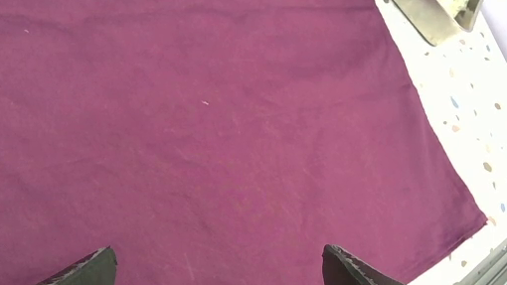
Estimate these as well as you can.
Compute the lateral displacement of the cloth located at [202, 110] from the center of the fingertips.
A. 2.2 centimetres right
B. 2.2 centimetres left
B
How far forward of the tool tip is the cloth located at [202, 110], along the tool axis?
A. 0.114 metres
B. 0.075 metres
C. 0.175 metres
C
